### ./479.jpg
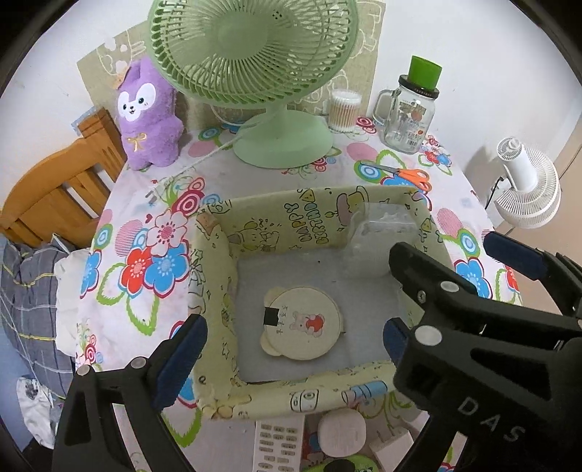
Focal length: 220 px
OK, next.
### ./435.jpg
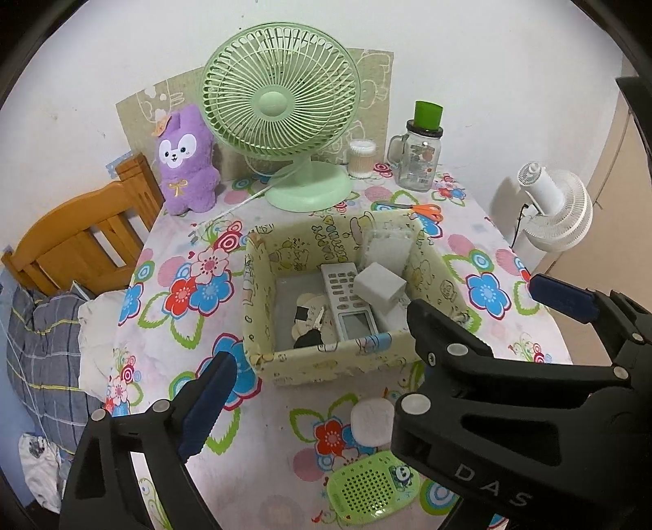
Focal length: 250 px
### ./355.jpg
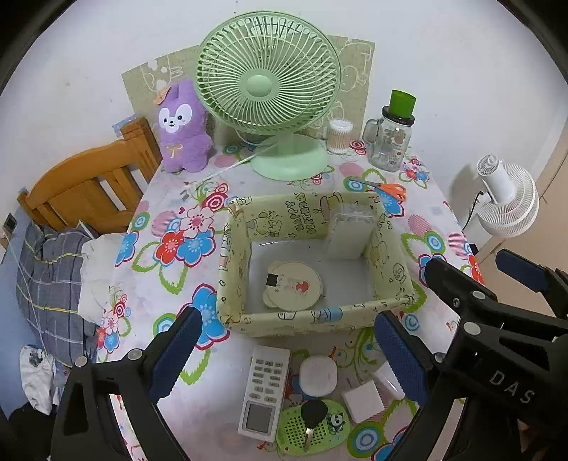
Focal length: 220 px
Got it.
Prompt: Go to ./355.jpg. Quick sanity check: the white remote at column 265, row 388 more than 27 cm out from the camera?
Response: No

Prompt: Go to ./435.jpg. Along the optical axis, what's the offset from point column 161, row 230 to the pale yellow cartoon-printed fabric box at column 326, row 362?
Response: -23.9 cm

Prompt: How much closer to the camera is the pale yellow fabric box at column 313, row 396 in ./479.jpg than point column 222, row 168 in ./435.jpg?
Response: 38.8 cm

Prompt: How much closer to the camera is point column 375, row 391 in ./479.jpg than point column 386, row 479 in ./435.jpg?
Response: 8.4 cm

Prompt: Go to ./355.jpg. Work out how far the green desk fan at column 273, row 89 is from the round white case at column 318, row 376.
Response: 36.6 cm

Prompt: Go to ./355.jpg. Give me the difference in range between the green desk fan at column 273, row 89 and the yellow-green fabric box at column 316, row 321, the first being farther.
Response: 4.4 cm

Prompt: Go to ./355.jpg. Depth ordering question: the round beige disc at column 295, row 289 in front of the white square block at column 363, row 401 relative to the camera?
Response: No

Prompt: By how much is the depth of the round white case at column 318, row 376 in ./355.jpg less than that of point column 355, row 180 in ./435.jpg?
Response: 27.6 cm

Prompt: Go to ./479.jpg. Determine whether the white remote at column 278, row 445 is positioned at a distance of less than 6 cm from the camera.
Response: No

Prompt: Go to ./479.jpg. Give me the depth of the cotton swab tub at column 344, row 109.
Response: 33.1 cm

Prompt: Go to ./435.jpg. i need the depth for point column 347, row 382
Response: 26.1 cm

